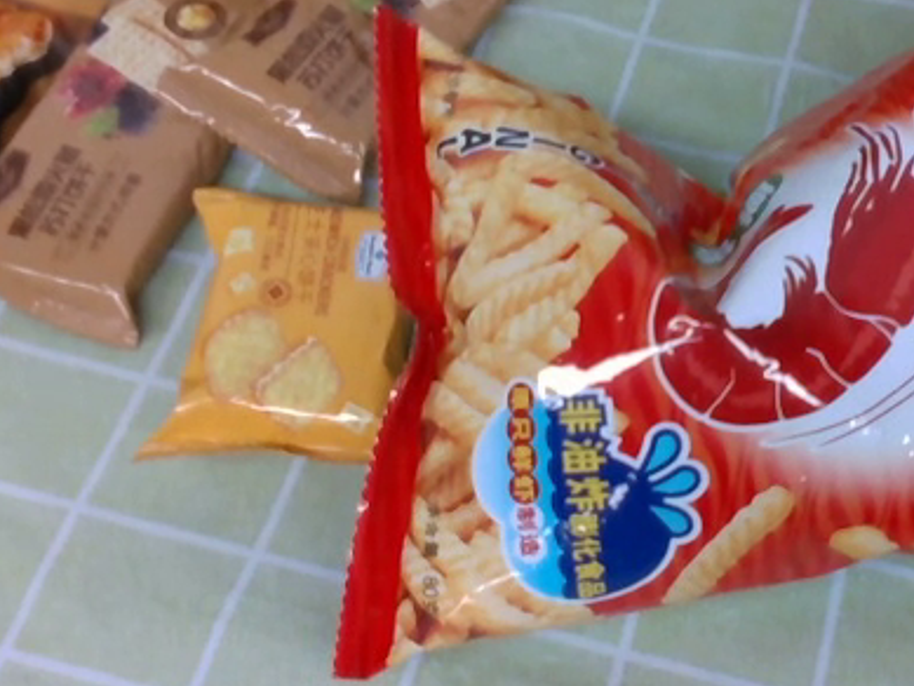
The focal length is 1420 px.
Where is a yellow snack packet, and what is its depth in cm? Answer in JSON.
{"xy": [299, 346], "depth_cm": 36.0}
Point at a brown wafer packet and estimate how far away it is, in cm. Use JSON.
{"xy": [76, 217], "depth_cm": 38.6}
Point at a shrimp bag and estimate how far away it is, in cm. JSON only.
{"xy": [675, 393], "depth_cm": 30.5}
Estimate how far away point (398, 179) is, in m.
0.338
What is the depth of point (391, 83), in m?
0.344
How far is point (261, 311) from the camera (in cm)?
36.5
